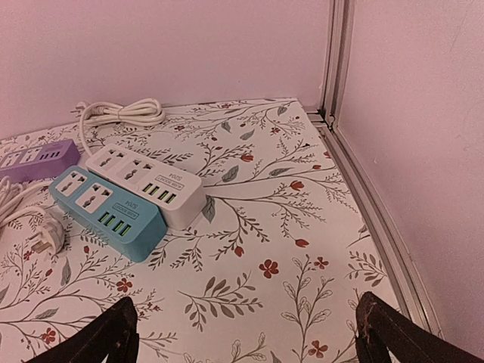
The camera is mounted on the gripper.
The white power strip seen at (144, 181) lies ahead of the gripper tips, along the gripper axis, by 162 mm.
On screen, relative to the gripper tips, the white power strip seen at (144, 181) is higher.
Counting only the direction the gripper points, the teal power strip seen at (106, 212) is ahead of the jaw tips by 124 mm.
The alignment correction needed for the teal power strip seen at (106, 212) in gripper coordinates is 130 mm to the left and 32 mm down.
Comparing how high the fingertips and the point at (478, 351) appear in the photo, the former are higher.
